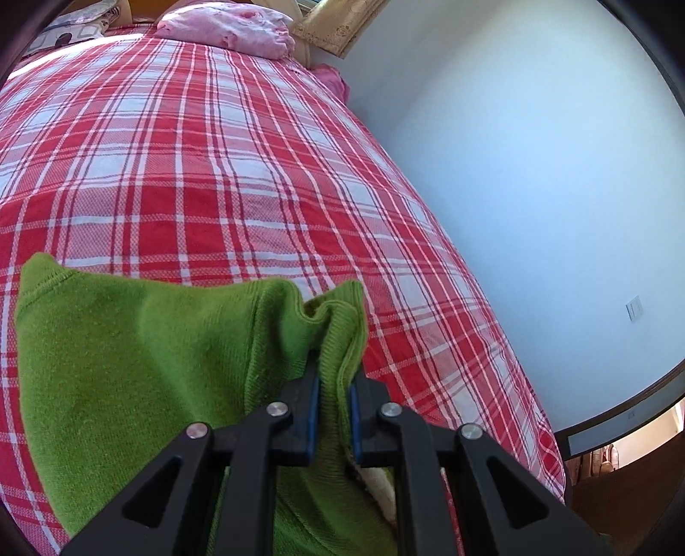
Determine whether the white wall near (535, 193) or the bed near (214, 171) is closer to the camera. Answer in a sentence.
The bed is nearer.
For this image, is the camera closer to the sweater near (141, 364) or not, when compared with the spot at (389, 118)? Yes or no?
Yes.
what is distance of the spot at (454, 133) to the camera
Tell me briefly.
Around 115.5 centimeters.
Which object has the greater depth, the spot at (130, 149) or the spot at (364, 122)? Tell me briefly.
the spot at (364, 122)
Compared with the spot at (219, 477), is the spot at (388, 75) farther from the camera? Yes or no?
Yes.
need distance the white wall near (535, 193) to the sweater near (141, 364)
Answer in a sentence.
The distance is about 138.5 centimeters.
how far away is the spot at (338, 308) from the camera in this shot
Tell me briefly.
Roughly 12.0 centimeters.
how far apart the bed near (214, 171) and the spot at (388, 75)
Tell me briefly.
About 185.2 centimeters.
